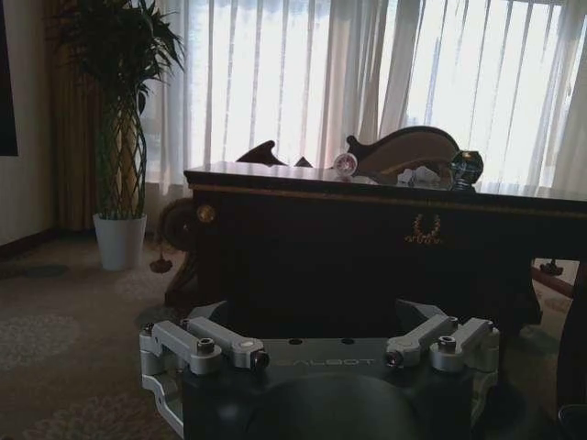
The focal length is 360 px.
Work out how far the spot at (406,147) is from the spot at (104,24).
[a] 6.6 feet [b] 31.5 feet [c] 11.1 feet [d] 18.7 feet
a
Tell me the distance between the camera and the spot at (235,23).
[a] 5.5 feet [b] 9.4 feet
b
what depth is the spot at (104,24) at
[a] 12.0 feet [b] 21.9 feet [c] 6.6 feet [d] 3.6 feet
c
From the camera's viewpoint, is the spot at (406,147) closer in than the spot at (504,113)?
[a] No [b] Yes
b
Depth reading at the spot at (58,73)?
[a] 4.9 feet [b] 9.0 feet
b
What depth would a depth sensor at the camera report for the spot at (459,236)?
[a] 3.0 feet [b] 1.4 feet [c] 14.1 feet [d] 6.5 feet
a
